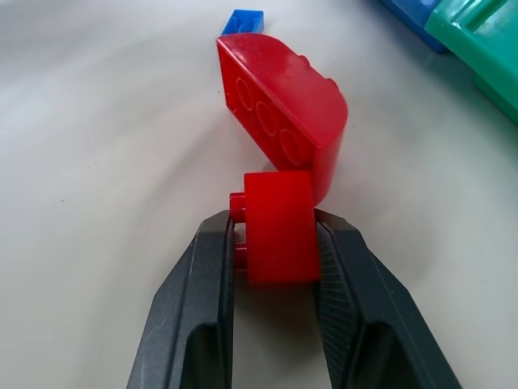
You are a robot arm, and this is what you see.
Need depth of the small red brick from the camera. I need it in cm. Leave out the unit.
Answer: 8.3
Need depth of the larger red block from the camera. I need it in cm. Leave out the unit.
Answer: 9.6
Give the 3D distance separating the larger red block and the small red brick. I need it in cm. Leave out the unit.
Answer: 3.8
Judging by the image, how wide do you think the larger red block is? I need it in cm. Leave out the unit.
Answer: 3.5
